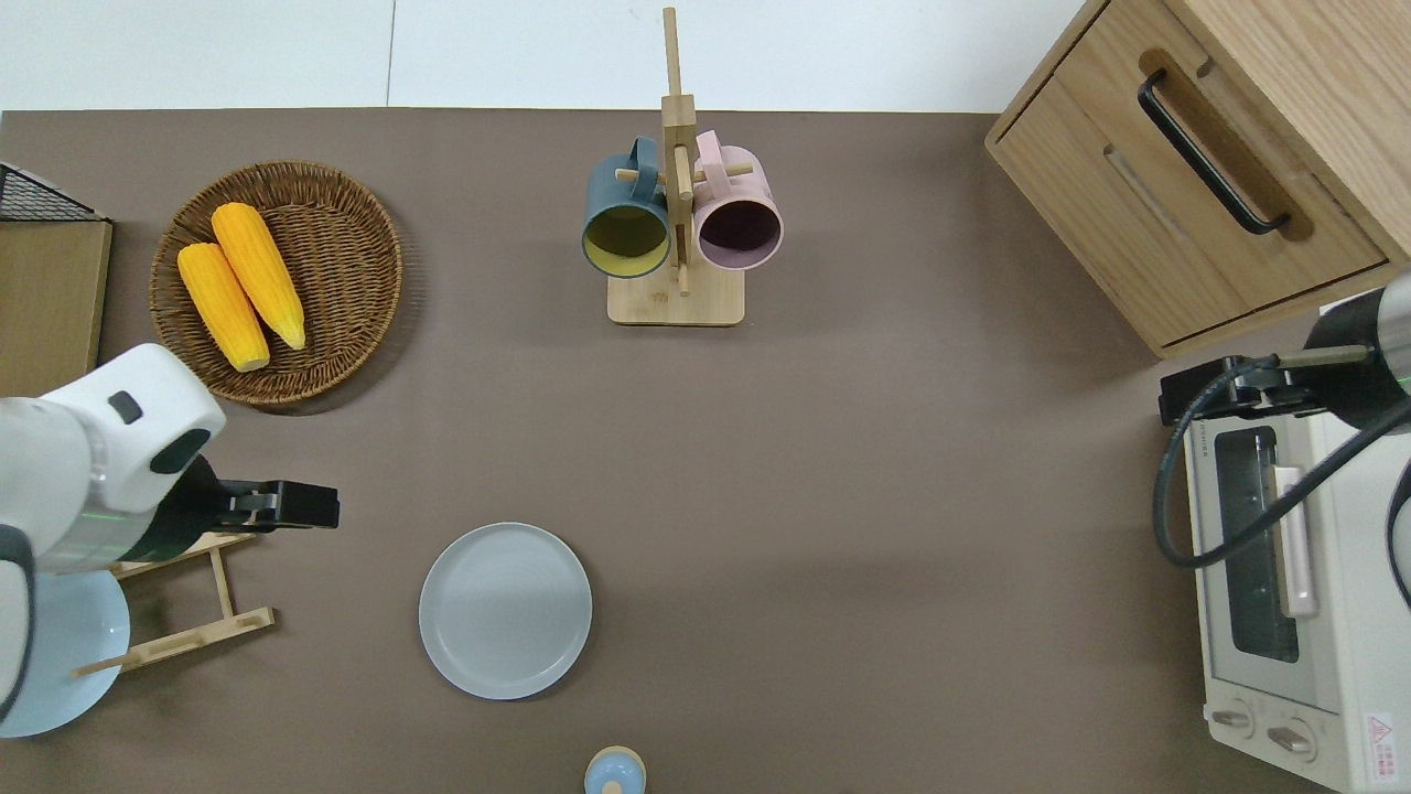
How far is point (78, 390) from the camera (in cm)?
41.2
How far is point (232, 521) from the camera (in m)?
0.503
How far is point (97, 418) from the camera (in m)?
0.404
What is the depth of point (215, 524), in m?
0.506
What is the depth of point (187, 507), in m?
0.458
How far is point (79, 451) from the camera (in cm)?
38.2
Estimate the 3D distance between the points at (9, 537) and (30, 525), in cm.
2.8
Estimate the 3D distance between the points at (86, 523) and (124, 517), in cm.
1.9
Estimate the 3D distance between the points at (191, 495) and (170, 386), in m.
0.078
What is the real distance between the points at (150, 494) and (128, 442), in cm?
3.1
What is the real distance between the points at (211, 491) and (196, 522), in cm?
2.0
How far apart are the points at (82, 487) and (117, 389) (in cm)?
6.0
